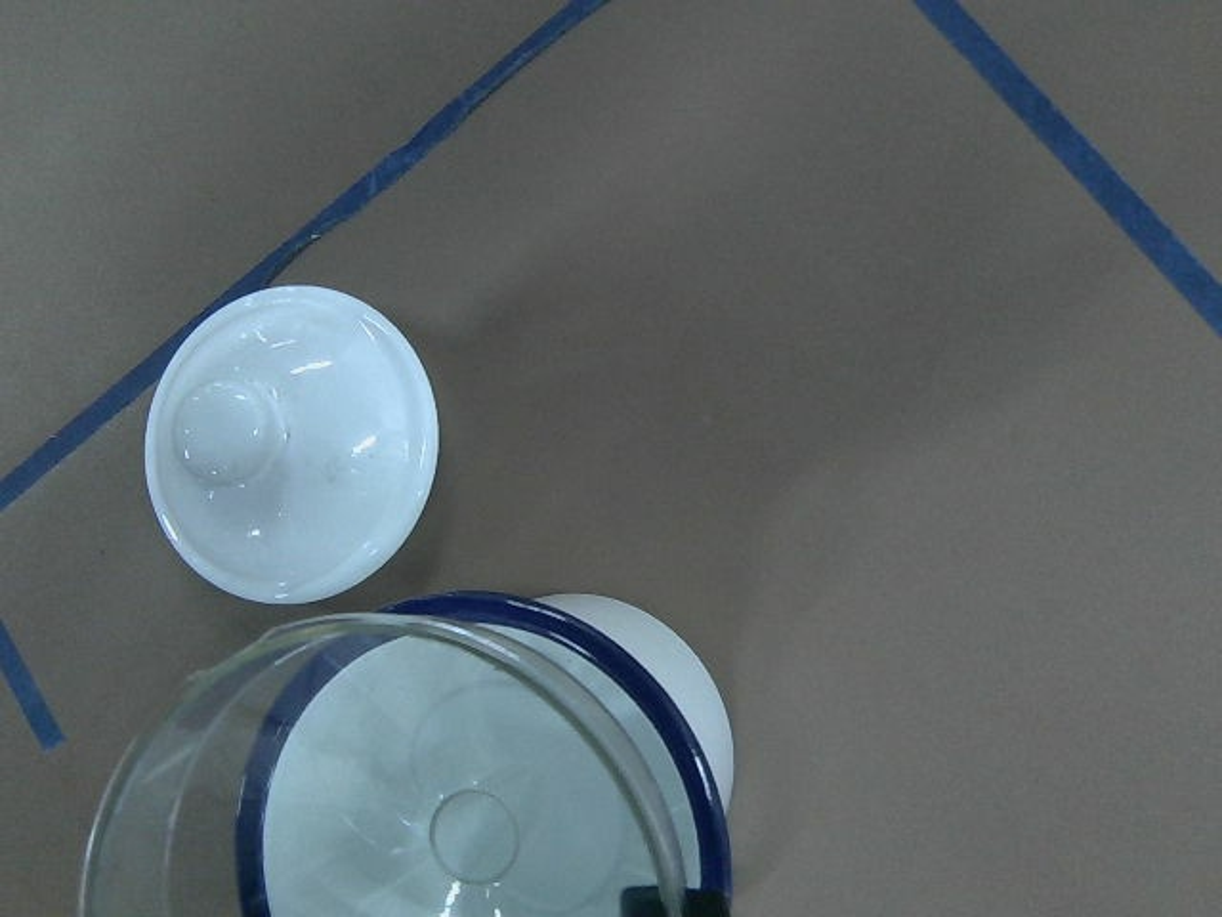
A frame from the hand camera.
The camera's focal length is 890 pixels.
Q: Quick check: width of the round white knobbed lid at x=291, y=438? Write numbers in words.
A: One hundred two millimetres.
Q: Depth of the round white knobbed lid at x=291, y=438 from the viewer? Write numbers in words.
A: Two hundred seventy-six millimetres.
